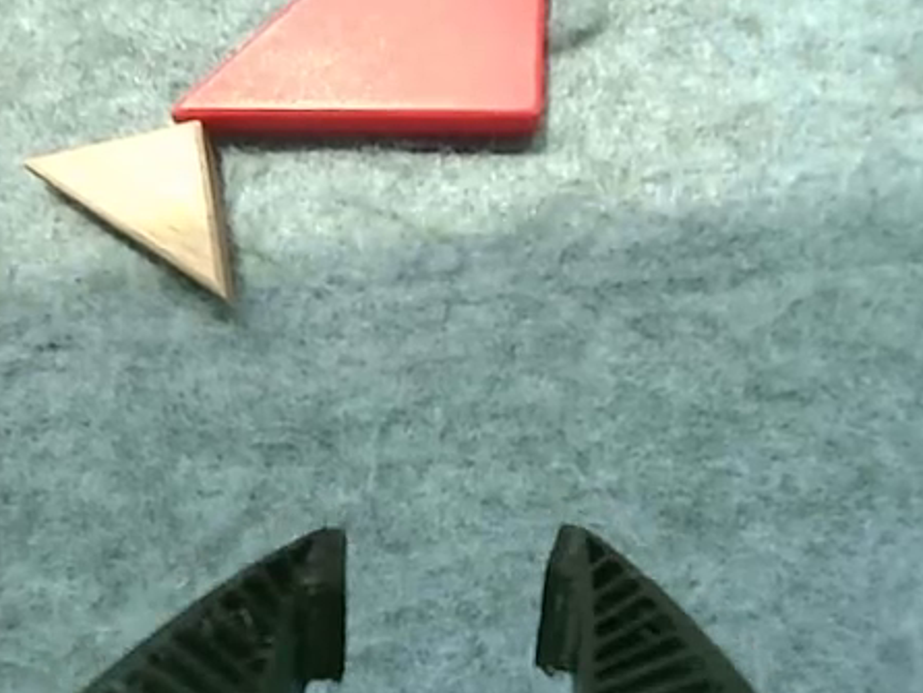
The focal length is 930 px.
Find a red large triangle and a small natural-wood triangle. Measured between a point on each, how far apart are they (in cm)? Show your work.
Red large triangle: pixel (408, 29), depth ~ 17.2 cm
Small natural-wood triangle: pixel (162, 195), depth ~ 16.9 cm
Difference across the image ~ 5.4 cm
Depth difference = 17.2 - 16.9 = 0.3 cm
Total distance = sqrt(difference across the image**2 + depth difference**2) = sqrt(5.4**2 + 0.3**2) = 5.4 cm
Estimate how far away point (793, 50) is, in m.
0.18
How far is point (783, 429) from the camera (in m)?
0.17
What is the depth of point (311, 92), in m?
0.17
